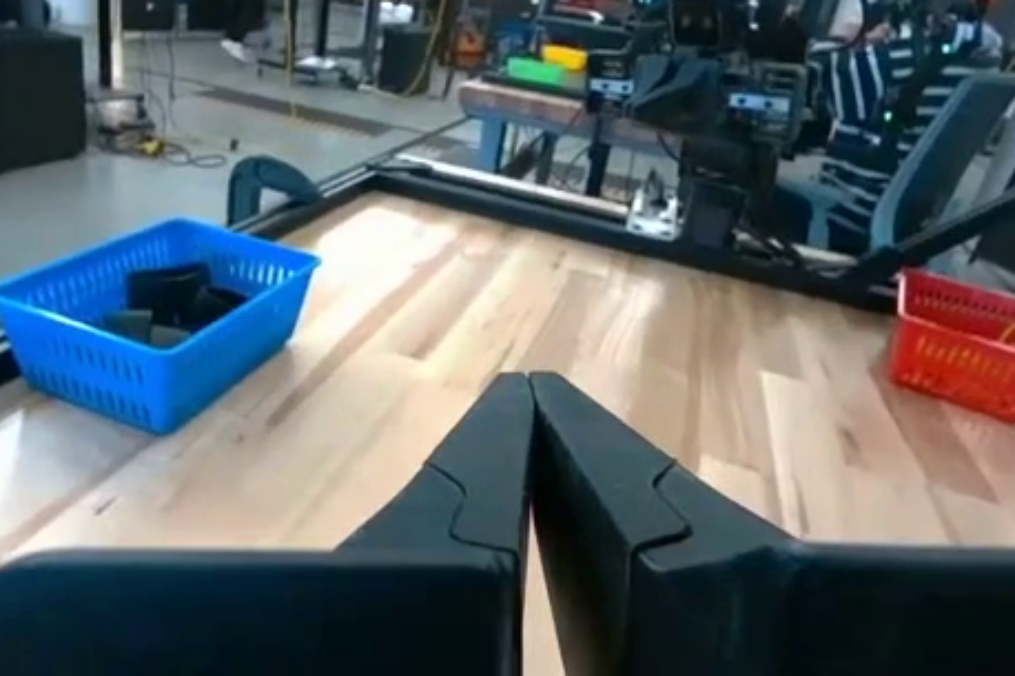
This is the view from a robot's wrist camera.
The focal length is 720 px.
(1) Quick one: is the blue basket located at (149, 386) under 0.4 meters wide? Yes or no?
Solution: Yes.
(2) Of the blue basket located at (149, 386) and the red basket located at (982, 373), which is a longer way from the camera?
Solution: The red basket.
